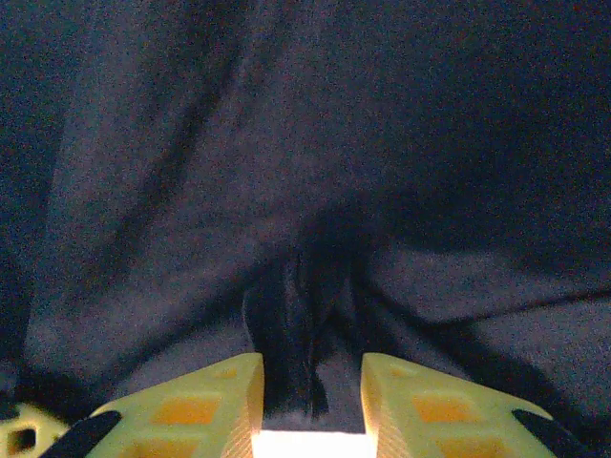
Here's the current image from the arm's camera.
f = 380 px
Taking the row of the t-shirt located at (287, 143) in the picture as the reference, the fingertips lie below it.
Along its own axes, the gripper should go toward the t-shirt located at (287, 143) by 9 millimeters left and 42 millimeters up.
